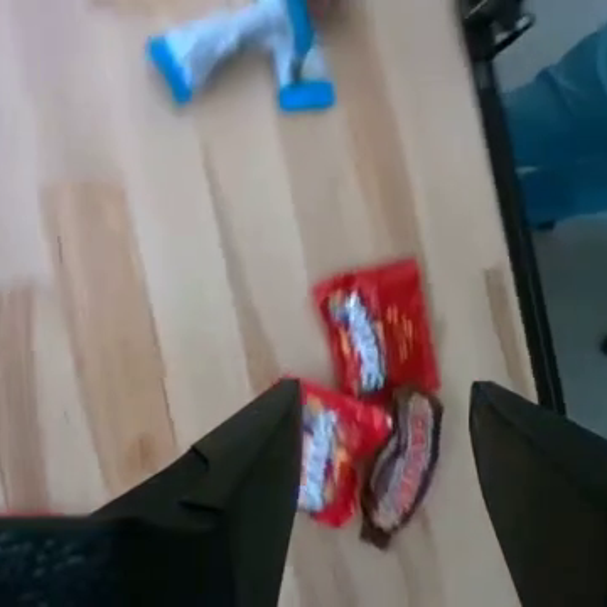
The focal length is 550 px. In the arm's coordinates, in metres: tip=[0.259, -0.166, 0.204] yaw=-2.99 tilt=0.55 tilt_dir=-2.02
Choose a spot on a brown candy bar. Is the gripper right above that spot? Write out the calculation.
Brown candy bar: pixel (395, 488)
Where the gripper would land: (234, 378)
Offset right in the image ≈ 0.087 m
Offset up in the image ≈ -0.062 m
Image right, in the arm's axes = (cos(yaw), sin(yaw)) = (cos(-2.99), sin(-2.99)) = (-0.989, -0.151)
Image up, in the arm's axes = (-sin(yaw), cos(yaw)) = (0.151, -0.989)
Move = offset right × image right + offset up × image up = 0.087 × (-0.989, -0.151) + (-0.062) × (0.151, -0.989) = (-0.095, 0.048) m
New position = tip + move = (0.259, -0.166) + (-0.095, 0.048) = (0.164, -0.118) m
Distance to move = √((-0.095)² + 0.048²) = 0.106 m
Lined up (within 0.02 m)? 0.106 ≥ 0.02, so no
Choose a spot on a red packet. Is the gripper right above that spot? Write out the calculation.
Red packet: pixel (370, 300)
Where the gripper would land: (234, 378)
Offset right in the image ≈ 0.077 m
Offset up in the image ≈ 0.045 m
Image right, in the arm's axes = (cos(yaw), sin(yaw)) = (cos(-2.99), sin(-2.99)) = (-0.989, -0.151)
Image up, in the arm's axes = (-sin(yaw), cos(yaw)) = (0.151, -0.989)
Move = offset right × image right + offset up × image up = 0.077 × (-0.989, -0.151) + 0.045 × (0.151, -0.989) = (-0.069, -0.056) m
New position = tip + move = (0.259, -0.166) + (-0.069, -0.056) = (0.190, -0.222) m
Distance to move = √((-0.069)² + (-0.056)²) = 0.089 m
Lined up (within 0.02 m)? 0.089 ≥ 0.02, so no
